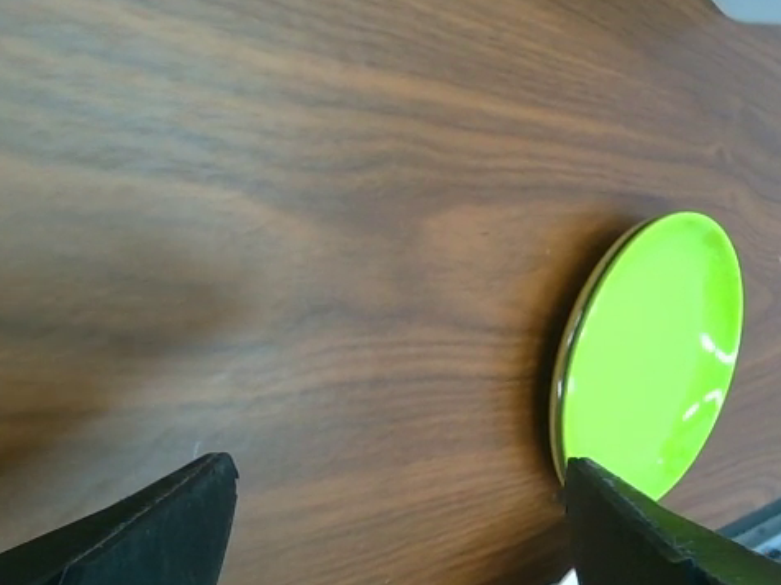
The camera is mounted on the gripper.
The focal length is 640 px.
How far is the green plate located at 653,351 from the end of the gripper fingers? Give it in centimeters.
Answer: 22.5 centimeters
